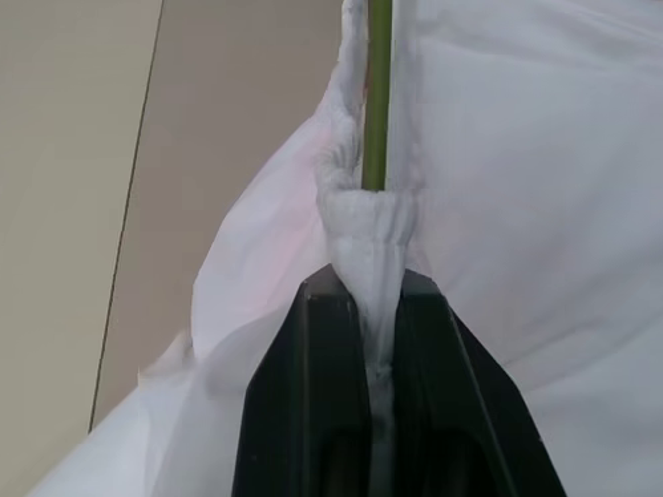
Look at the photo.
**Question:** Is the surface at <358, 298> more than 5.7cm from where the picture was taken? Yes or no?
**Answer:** yes

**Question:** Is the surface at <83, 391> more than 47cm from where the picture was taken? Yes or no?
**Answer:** no

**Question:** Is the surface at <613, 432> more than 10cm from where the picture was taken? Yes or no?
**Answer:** yes

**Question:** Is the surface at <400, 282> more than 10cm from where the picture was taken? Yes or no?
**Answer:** no

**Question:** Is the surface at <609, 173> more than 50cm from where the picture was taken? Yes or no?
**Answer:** no

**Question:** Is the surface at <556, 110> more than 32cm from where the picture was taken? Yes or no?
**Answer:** no

